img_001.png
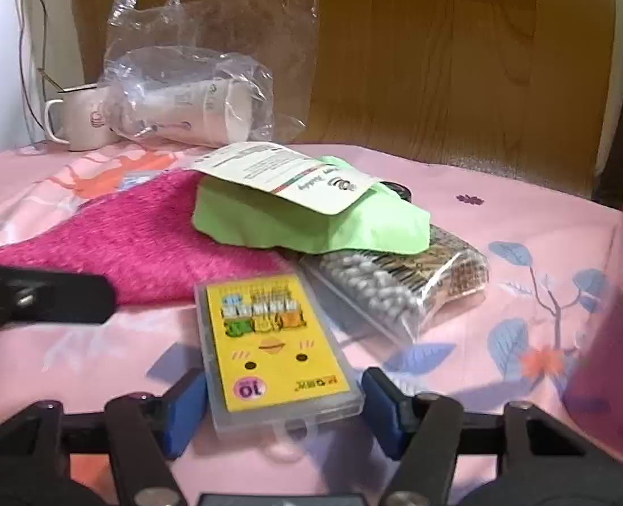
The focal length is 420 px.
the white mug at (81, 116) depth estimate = 18.2 inches
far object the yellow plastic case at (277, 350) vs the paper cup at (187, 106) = the paper cup
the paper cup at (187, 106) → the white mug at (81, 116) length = 6.1 inches
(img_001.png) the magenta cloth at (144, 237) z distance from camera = 9.4 inches
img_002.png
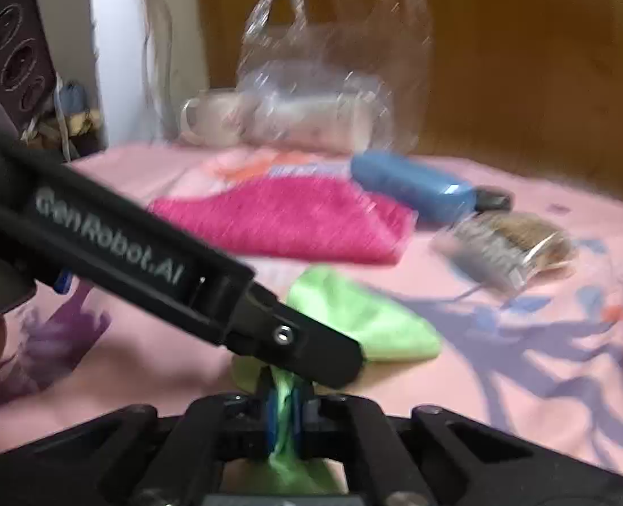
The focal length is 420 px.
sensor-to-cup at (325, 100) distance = 21.2 inches
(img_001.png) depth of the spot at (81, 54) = 23.0 inches
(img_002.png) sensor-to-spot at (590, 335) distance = 7.7 inches
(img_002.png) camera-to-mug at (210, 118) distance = 23.0 inches
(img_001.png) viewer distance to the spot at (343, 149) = 17.4 inches
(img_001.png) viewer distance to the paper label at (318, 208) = 8.5 inches
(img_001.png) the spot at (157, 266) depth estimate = 8.5 inches
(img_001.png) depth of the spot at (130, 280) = 8.1 inches
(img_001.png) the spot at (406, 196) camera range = 12.5 inches
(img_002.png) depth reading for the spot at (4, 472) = 1.9 inches
